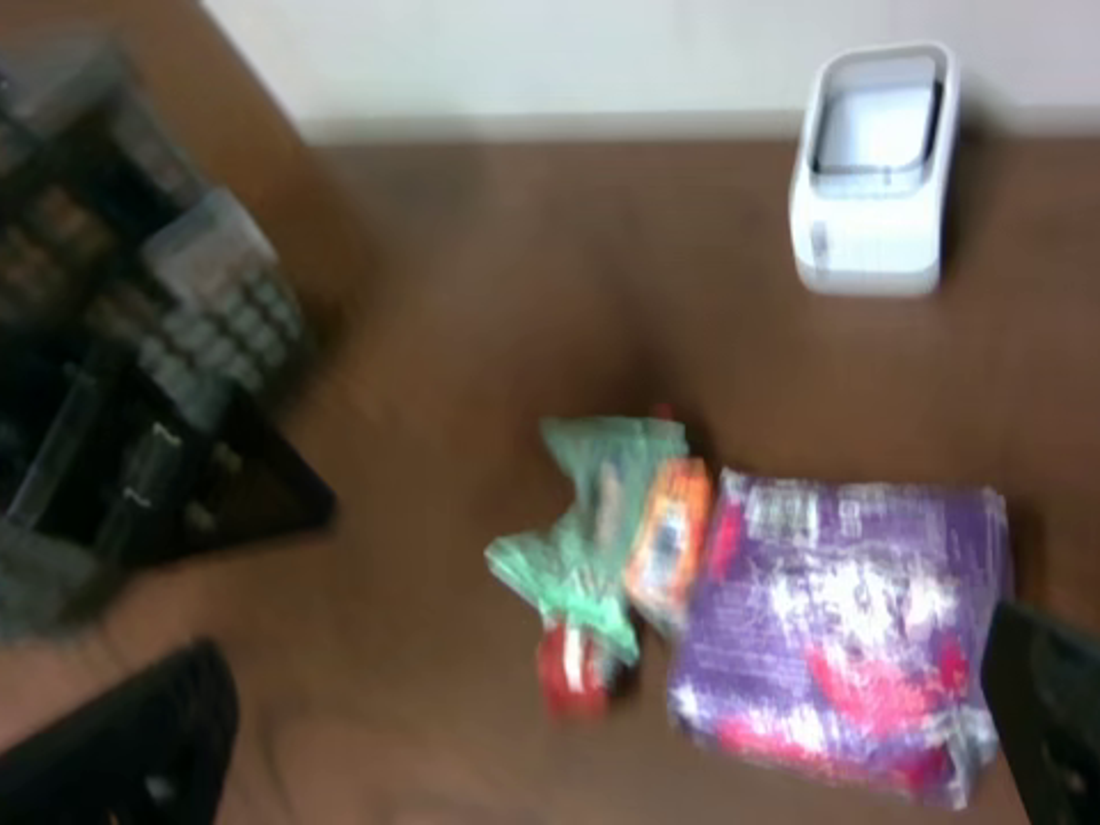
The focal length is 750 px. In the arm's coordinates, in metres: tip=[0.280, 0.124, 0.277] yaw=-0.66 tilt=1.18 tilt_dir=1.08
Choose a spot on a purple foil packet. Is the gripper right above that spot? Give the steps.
Purple foil packet: at (846, 606)
Spot straight below the gripper: below the picture
Error right in the picture ~ 0.029 m
Error up in the picture ~ 0.102 m
Picture right, in the arm's axes = (cos(yaw), sin(yaw)) = (cos(-0.66), sin(-0.66)) = (0.790, -0.613)
Picture up, in the arm's axes = (-sin(yaw), cos(yaw)) = (0.613, 0.790)
Move = error right * picture right + error up * picture up = 0.029 * (0.790, -0.613) + 0.102 * (0.613, 0.790) = (0.085, 0.063) m
Goal = tip + move = (0.280, 0.124) + (0.085, 0.063) = (0.365, 0.187) m
Distance to move = sqrt(0.085**2 + 0.063**2) = 0.106 m
Lined up (within 0.02 m)? 0.106 >= 0.02, so no
